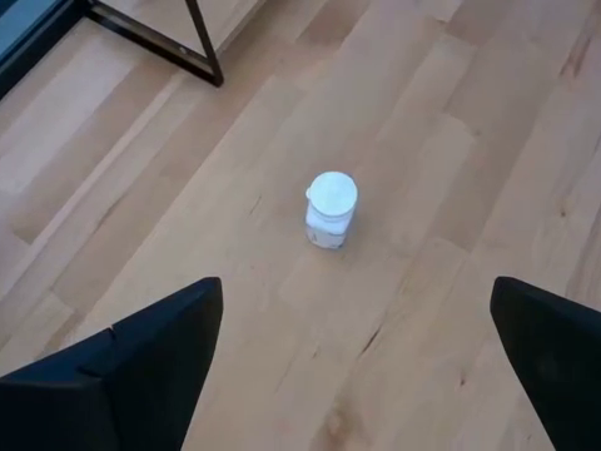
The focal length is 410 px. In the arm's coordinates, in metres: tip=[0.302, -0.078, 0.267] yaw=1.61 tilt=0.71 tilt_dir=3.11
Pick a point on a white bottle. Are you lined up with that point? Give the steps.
White bottle: pixel (332, 193)
Where the gripper would land if lowered vertically: (312, 357)
Error right in the picture ≈ 0.012 m
Error up in the picture ≈ 0.122 m
Picture right, in the arm's axes = (cos(yaw), sin(yaw)) = (cos(1.61), sin(1.61)) = (-0.039, 0.999)
Picture up, in the arm's axes = (-sin(yaw), cos(yaw)) = (-0.999, -0.039)
Move = error right × picture right + error up × picture up = 0.012 × (-0.039, 0.999) + 0.122 × (-0.999, -0.039) = (-0.122, 0.007) m
Target = tip + move = (0.302, -0.078) + (-0.122, 0.007) = (0.180, -0.071) m
Distance to move = √((-0.122)² + 0.007²) = 0.122 m
Lined up (within 0.02 m)? 0.122 ≥ 0.02, so no
